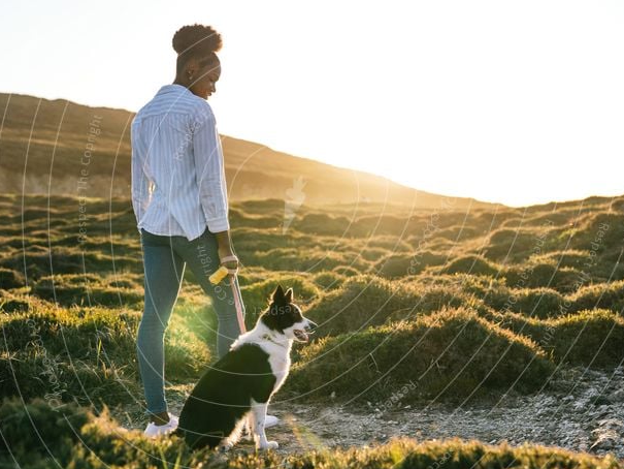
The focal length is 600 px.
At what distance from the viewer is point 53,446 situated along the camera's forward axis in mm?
4334

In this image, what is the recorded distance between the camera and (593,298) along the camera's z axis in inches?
414

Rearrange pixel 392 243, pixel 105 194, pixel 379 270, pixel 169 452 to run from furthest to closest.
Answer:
pixel 105 194
pixel 392 243
pixel 379 270
pixel 169 452

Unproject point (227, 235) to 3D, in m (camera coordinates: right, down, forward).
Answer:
(-0.82, 0.01, 5.79)

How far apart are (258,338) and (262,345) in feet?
0.30

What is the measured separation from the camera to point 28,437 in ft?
14.2

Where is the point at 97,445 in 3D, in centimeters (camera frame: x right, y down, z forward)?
(-161, 158, 449)

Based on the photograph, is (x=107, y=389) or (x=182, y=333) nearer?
(x=107, y=389)

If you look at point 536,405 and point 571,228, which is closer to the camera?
point 536,405

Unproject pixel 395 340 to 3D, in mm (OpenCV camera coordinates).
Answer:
(1185, 1503, 8629)

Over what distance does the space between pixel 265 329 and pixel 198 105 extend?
238 centimetres

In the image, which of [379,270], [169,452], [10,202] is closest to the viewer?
[169,452]

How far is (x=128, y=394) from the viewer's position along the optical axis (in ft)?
25.5

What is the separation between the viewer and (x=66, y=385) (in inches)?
295

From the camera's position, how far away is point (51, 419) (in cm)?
448

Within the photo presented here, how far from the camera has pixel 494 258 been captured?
1692 centimetres

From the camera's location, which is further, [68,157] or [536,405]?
[68,157]

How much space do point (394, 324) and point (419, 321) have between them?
50cm

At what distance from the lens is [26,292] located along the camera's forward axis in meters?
14.6

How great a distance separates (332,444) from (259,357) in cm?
131

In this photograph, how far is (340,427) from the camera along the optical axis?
7028 millimetres

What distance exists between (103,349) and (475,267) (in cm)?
1010

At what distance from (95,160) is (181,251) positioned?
192 ft
